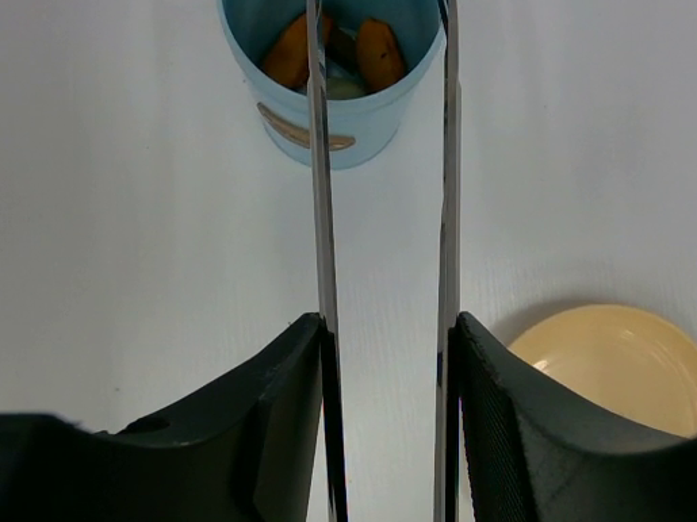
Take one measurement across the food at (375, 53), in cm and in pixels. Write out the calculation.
Real size ≈ 3.1 cm
Edge pixels: (355, 60), (398, 46)
Apparent size = √((398 - 355)² + (60 - 46)²) = 45 px
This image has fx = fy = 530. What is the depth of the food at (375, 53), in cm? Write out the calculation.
Distance from the camera = focal length × real size / apparent size = 530 × 3.1 / 45 = 36.5 cm
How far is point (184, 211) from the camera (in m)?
0.373
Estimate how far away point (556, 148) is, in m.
0.402
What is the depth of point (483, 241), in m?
0.395
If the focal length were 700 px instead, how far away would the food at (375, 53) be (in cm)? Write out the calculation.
Distance from the camera = focal length × real size / apparent size = 700 × 3.1 / 45 = 48.2 cm
